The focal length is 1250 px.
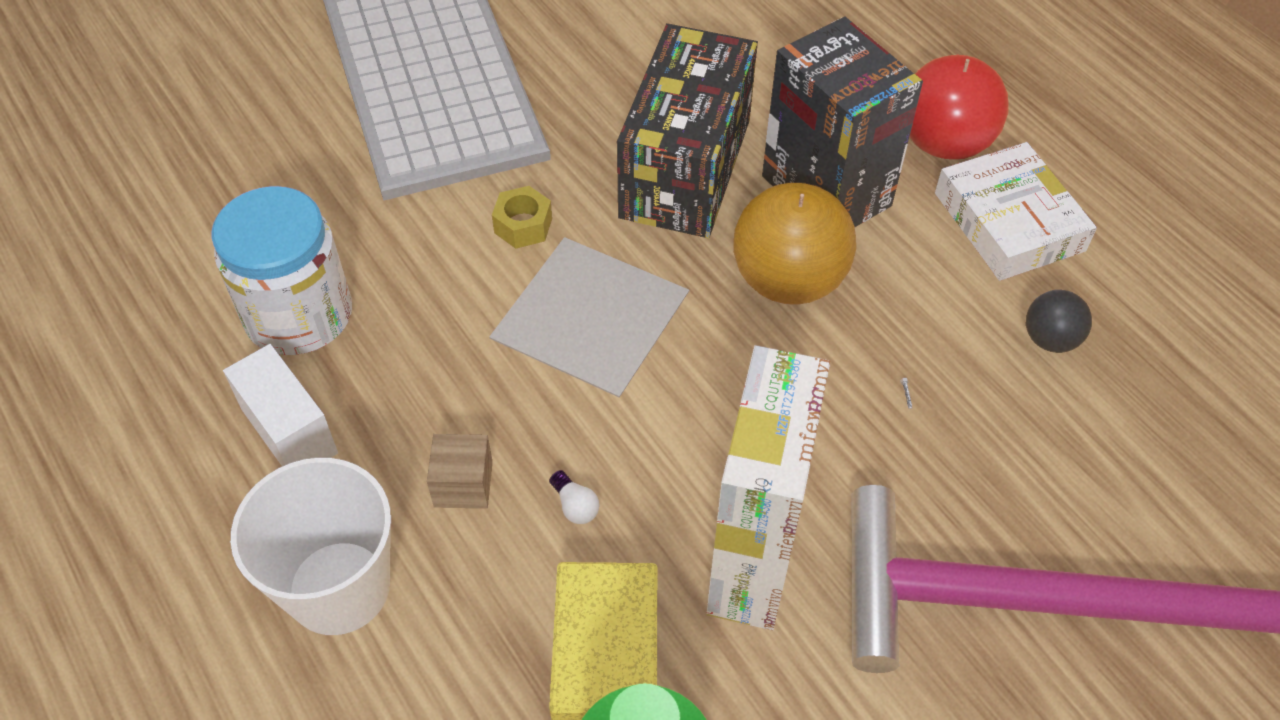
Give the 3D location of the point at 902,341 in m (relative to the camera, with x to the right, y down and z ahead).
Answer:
(0.181, -0.013, 0.864)

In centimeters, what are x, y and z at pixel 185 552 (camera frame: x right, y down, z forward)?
(-27.9, 11.8, 77.0)

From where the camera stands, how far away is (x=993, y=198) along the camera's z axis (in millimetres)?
903

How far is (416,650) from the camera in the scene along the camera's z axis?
735 millimetres

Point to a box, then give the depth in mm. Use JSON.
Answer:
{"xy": [1014, 210], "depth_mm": 896}

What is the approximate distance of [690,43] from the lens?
91.7cm

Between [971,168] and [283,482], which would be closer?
[283,482]

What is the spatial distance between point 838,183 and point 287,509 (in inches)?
16.69

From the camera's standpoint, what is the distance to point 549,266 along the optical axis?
898 millimetres

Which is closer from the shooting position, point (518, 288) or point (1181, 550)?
point (1181, 550)

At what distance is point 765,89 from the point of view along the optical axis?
3.302 ft

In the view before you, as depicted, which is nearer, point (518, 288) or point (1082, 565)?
point (1082, 565)

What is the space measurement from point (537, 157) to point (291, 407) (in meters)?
0.29

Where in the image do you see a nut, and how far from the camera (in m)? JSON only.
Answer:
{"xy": [522, 205], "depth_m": 0.922}

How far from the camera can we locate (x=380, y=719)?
27.99 inches

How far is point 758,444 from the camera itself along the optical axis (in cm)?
62.7

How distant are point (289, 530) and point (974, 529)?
0.42m

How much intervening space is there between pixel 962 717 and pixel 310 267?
0.48 metres

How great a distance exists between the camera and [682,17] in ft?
3.47
